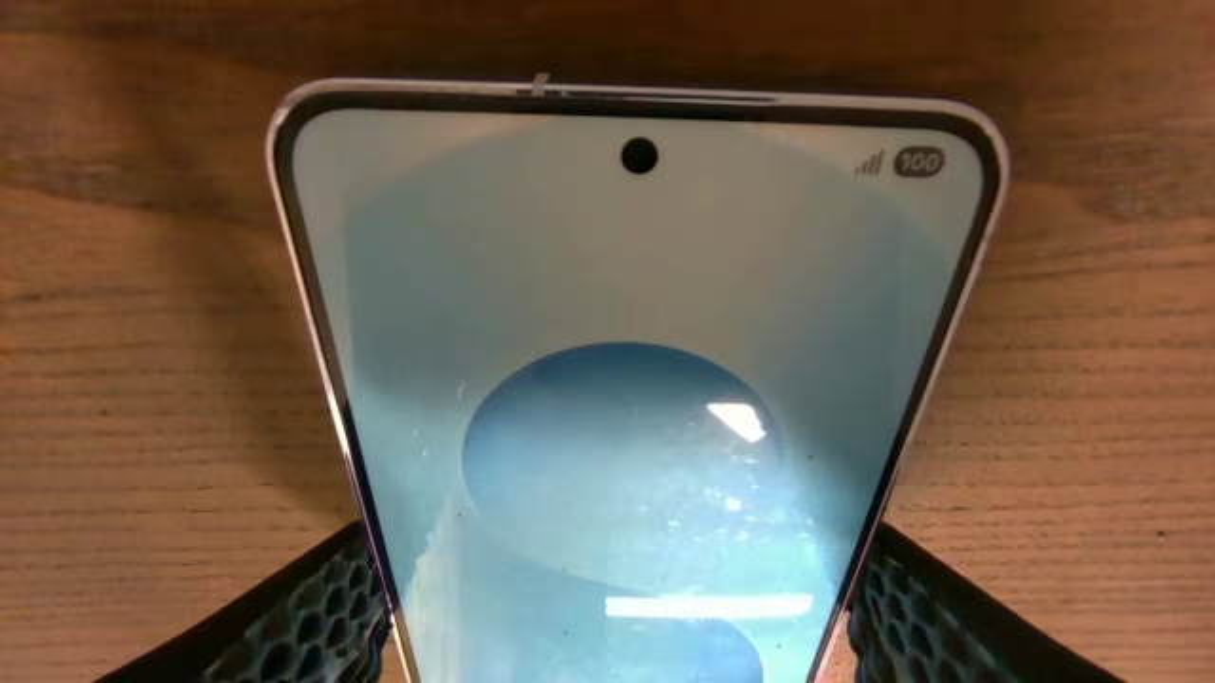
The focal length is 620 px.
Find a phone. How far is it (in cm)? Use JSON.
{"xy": [635, 276], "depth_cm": 6.5}
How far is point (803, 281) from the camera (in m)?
0.07
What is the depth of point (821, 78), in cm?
6.1
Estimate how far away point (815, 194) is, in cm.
6.1
